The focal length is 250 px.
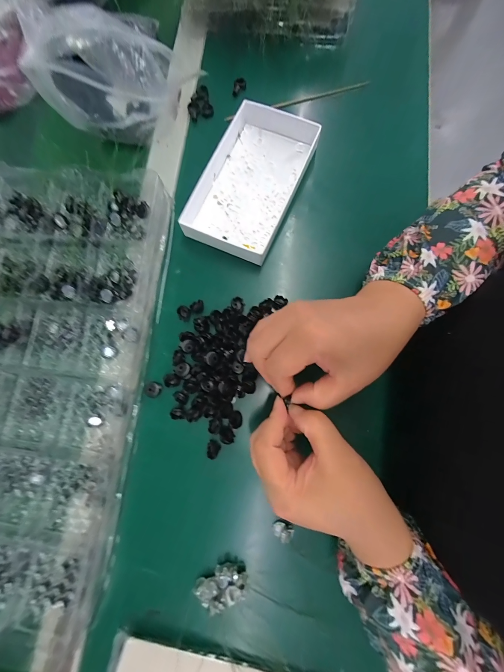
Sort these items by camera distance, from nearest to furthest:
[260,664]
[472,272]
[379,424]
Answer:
[472,272] < [260,664] < [379,424]

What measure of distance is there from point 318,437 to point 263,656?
0.223 metres

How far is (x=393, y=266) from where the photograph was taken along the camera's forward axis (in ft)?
0.691

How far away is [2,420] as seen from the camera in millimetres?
254

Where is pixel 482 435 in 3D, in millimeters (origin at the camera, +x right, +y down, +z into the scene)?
(298, 128, 328)

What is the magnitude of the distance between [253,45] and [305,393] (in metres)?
0.476

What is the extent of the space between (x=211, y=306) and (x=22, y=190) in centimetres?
25.4

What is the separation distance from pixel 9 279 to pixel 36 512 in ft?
0.759

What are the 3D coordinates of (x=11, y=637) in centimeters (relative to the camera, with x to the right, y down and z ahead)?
(-19.8, 24.9, 20.9)

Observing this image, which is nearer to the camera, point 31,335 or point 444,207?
point 444,207

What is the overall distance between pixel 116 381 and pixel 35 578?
6.91 inches

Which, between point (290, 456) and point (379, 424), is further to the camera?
point (379, 424)

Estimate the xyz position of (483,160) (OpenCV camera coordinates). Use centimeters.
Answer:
(177.1, -134.2, 194.4)

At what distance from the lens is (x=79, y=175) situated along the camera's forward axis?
281 mm

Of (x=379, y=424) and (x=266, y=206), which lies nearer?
(x=266, y=206)

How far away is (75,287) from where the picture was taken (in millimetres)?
267

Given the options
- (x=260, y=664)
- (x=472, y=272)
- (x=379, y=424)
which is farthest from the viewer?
(x=379, y=424)

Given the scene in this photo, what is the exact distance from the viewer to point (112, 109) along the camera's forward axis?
331 millimetres

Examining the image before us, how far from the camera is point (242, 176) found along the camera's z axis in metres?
0.309

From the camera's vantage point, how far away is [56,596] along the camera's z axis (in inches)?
8.55

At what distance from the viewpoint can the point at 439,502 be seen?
1.061 feet

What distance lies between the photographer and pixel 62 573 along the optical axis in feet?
0.723

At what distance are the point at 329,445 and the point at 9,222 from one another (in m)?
0.402
